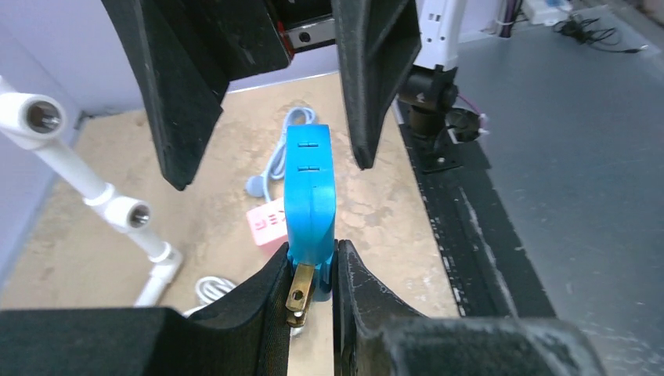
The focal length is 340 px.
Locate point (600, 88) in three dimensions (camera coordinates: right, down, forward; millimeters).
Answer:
(491, -190, 619)

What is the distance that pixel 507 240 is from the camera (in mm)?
473

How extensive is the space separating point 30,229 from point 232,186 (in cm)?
38.6

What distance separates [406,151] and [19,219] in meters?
0.74

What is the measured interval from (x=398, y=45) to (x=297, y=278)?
10.6 centimetres

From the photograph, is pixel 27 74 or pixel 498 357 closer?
pixel 498 357

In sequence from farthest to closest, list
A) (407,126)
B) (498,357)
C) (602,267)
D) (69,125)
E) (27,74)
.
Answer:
(69,125) > (27,74) > (407,126) > (602,267) > (498,357)

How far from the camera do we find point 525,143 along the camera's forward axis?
1.872 ft

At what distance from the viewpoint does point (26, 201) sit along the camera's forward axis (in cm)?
65.0

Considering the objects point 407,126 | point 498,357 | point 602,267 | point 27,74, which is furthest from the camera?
point 27,74

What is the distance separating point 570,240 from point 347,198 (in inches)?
12.88

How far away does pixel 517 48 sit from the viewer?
725 mm

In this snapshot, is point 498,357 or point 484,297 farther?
point 484,297

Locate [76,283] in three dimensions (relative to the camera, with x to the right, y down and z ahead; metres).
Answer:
(-0.419, 0.148, 0.533)

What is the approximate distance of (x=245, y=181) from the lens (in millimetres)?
614

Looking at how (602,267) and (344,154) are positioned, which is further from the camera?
(344,154)

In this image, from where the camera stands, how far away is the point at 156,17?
130mm

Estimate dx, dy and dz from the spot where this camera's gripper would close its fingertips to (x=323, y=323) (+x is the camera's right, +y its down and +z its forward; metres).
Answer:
(-0.010, 0.153, 0.301)

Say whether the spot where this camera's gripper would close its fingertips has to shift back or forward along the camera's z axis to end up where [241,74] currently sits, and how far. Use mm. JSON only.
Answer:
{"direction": "forward", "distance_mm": 31}

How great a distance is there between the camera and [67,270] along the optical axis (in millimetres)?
549

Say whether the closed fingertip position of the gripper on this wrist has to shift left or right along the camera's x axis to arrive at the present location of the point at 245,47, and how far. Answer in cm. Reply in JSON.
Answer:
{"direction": "left", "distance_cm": 3.8}

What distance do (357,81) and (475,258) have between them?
0.42m

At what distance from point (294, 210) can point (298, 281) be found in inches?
1.13

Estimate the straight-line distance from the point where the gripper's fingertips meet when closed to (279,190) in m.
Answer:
0.45

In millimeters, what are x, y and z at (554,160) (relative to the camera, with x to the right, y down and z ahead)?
(353, -50, 542)

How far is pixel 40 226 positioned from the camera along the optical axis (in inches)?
24.23

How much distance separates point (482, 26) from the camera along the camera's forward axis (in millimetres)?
771
